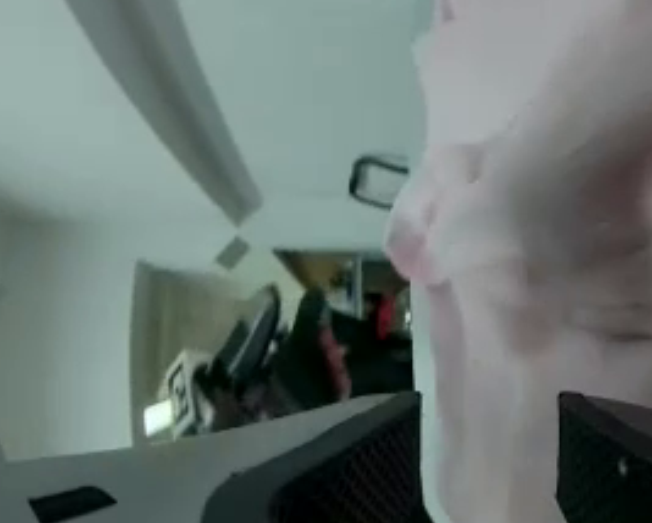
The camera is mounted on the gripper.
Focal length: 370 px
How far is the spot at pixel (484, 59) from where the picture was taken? 26.4 centimeters
